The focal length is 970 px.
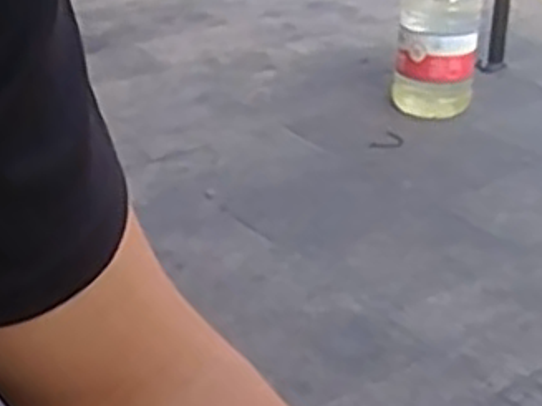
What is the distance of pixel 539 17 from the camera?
2271 millimetres

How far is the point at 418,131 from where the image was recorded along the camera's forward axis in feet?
5.875

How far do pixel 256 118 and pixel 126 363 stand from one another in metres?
1.530

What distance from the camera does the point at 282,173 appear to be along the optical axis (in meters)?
1.640

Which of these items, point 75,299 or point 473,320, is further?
point 473,320

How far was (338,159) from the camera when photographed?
1.628 metres

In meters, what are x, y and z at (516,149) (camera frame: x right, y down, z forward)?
(0.436, -0.094, 1.770)

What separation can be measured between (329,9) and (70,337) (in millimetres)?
2101

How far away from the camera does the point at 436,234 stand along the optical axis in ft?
4.762

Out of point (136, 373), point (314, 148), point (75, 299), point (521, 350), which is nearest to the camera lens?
point (75, 299)

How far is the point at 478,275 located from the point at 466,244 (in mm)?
93

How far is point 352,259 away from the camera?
135.3cm

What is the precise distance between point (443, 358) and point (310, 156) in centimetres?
55.0

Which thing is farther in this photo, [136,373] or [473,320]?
[473,320]

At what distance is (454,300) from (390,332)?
0.114 meters

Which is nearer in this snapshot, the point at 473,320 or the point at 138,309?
the point at 138,309

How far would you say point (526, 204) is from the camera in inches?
61.10

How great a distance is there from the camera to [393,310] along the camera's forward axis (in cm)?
127.7

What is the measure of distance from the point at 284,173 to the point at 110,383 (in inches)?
52.79

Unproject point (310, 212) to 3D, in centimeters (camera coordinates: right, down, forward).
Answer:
(6.1, 1.6, 151.3)

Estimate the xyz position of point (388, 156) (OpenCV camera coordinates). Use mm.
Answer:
(200, -79, 1681)

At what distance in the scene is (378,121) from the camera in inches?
71.39

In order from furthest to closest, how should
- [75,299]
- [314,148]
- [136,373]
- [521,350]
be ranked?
[314,148]
[521,350]
[136,373]
[75,299]
